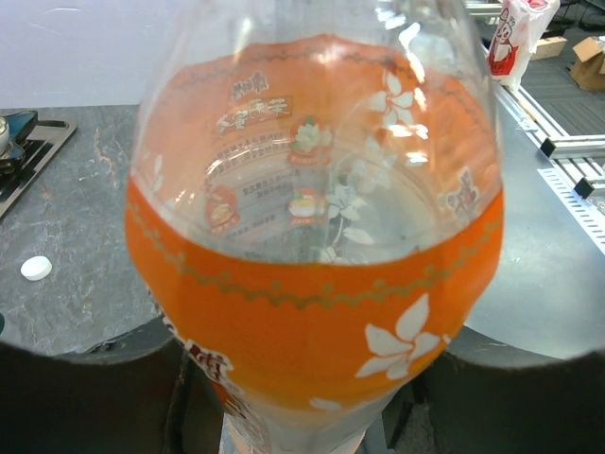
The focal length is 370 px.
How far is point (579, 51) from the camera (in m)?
2.365
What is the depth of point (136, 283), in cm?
48.3
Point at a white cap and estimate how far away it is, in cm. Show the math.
Location: (36, 269)
Edges: (21, 268), (51, 268)
Span in pixels = 51 − 21 = 30 px
True span ≈ 3.8 cm
Depth = focal length × true span ÷ span in pixels = 370 × 3.8 ÷ 30 = 46.9 cm
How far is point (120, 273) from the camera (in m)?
0.494
